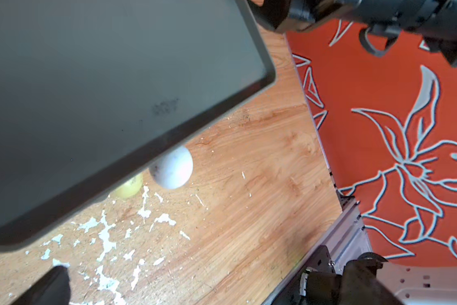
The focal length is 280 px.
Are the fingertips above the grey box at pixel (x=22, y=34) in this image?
no
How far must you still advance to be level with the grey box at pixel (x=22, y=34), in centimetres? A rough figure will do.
~5cm
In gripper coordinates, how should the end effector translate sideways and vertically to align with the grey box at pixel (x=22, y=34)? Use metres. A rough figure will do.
left: 0.07m, up: 0.07m
